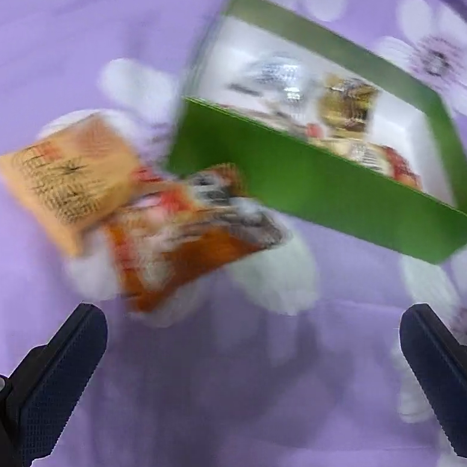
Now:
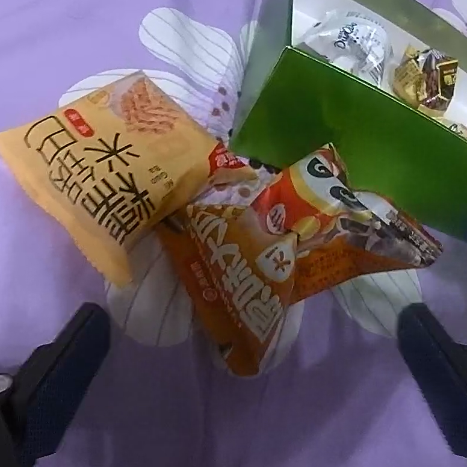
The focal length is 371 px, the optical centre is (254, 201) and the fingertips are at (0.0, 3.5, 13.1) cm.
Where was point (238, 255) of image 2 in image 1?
[144, 236]
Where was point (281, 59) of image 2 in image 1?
[184, 105]
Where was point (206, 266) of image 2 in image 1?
[127, 245]
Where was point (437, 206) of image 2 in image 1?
[340, 214]
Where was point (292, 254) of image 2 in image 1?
[180, 236]
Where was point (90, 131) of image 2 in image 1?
[57, 156]
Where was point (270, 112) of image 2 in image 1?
[190, 141]
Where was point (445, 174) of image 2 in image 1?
[335, 187]
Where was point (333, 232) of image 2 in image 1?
[210, 223]
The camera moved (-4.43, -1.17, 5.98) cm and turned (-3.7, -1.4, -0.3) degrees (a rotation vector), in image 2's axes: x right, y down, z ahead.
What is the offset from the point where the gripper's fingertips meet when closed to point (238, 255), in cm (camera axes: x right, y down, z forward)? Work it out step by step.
Match in image 1: (144, 236)
Lens distortion: small
Corrected for the turn = (144, 236) rotated by (3.7, 1.4, 0.3) degrees = (154, 211)
Disparity in x = 154 - 238 = -84 px
Pixels from centre = 154 - 254 = -100 px
Depth = (focal length * move right - pixels from centre * move ahead) / disparity = (371 * (-4.43) - (-100) * 5.98) / (-84) = (-1643.53 - (-598)) / (-84) = -1045.53 / (-84) = 12.4 cm
Right of the camera = (x - centre x) * depth / focal length = (238 - 254) * 12.4 / 371 = -0.5 cm
Down from the camera = (y - centre y) * depth / focal length = (255 - 201) * 12.4 / 371 = 1.8 cm
Offset = (right, down, depth) - fingertips = (-0.5, 1.8, 12.4) - (0.0, 3.5, 13.1) = (-0.5, -1.7, -0.7) cm
Would the fingertips close on that exact spot? maybe
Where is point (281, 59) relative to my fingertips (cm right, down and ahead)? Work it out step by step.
Match in image 1: (184, 105)
Lens distortion: small
Corrected for the turn = (184, 105) rotated by (3.7, 1.4, 0.3) degrees = (193, 79)
Disparity in x = 193 - 281 = -88 px
Pixels from centre = 193 - 254 = -61 px
Depth = (focal length * move right - pixels from centre * move ahead) / disparity = (371 * (-4.43) - (-61) * 5.98) / (-88) = (-1643.53 - (-364.78)) / (-88) = -1278.75 / (-88) = 14.5 cm
Right of the camera ~ 1.1 cm
Down from the camera ~ -5.9 cm
Offset = (right, down, depth) - fingertips = (1.1, -5.9, 14.5) - (0.0, 3.5, 13.1) = (1.1, -9.4, 1.4) cm
Would the fingertips close on that exact spot? no
